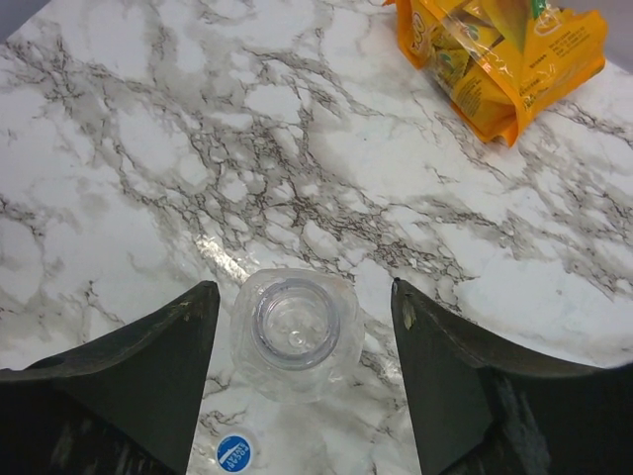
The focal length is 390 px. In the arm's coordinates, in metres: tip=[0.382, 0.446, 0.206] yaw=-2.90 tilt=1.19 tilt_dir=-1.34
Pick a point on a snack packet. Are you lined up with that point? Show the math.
Snack packet: pixel (506, 58)
Where the gripper would land if lowered vertically: (306, 333)
Offset right in the picture ≈ 0.171 m
Offset up in the picture ≈ 0.216 m
Picture right, in the arm's axes = (cos(yaw), sin(yaw)) = (cos(-2.90), sin(-2.90)) = (-0.971, -0.239)
Picture up, in the arm's axes = (-sin(yaw), cos(yaw)) = (0.239, -0.971)
Move = offset right · picture right + offset up · picture up = 0.171 · (-0.971, -0.239) + 0.216 · (0.239, -0.971) = (-0.114, -0.251) m
New position = tip + move = (0.382, 0.446) + (-0.114, -0.251) = (0.268, 0.195) m
Length of the move = √((-0.114)² + (-0.251)²) = 0.276 m
Lined up (within 0.02 m)? 0.276 ≥ 0.02, so no
